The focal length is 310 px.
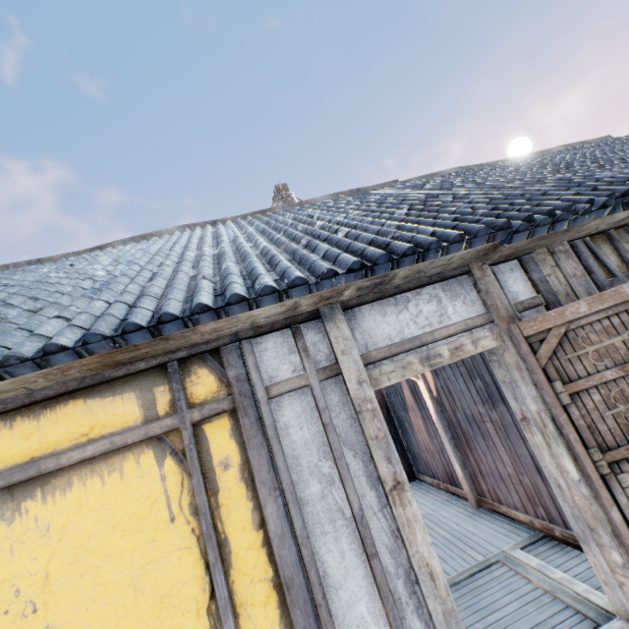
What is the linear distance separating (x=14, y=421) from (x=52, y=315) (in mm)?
709

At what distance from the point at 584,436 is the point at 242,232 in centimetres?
423

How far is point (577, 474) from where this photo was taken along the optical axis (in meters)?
2.26

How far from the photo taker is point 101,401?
2.12 metres

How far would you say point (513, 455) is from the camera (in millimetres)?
3859

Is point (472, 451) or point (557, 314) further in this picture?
point (472, 451)

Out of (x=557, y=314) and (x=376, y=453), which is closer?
(x=376, y=453)

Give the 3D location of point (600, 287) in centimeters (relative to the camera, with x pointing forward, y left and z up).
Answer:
(281, -256, 24)

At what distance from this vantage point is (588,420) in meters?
2.26

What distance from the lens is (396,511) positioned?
2.04 meters

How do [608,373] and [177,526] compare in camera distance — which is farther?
[608,373]

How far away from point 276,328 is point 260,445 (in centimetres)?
82

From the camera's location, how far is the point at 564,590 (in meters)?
2.83

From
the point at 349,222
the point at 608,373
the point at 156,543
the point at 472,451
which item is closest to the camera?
the point at 156,543

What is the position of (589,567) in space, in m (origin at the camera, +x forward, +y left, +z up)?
(3.02, -2.64, -2.43)

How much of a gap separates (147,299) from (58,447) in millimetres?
1108

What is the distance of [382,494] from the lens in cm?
212

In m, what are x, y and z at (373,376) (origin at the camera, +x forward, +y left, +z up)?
(2.35, -0.44, -0.47)

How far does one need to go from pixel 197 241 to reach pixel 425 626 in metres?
4.33

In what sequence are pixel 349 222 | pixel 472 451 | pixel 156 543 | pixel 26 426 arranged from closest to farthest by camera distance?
pixel 156 543 → pixel 26 426 → pixel 349 222 → pixel 472 451

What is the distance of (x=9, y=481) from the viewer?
1.90 meters

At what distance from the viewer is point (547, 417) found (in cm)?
236

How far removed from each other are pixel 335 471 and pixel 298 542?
1.52 feet
